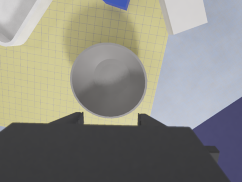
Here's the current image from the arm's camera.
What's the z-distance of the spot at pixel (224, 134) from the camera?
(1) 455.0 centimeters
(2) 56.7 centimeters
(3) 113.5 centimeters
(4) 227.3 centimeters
3
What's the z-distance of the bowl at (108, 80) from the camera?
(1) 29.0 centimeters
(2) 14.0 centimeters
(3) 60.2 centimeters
1
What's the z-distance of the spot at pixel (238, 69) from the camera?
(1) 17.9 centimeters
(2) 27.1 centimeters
2
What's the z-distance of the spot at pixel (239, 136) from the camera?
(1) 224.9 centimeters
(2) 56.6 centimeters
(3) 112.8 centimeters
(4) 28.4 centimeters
3
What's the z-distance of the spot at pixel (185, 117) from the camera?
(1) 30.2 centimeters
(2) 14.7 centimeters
1
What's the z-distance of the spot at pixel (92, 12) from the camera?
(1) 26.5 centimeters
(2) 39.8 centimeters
1
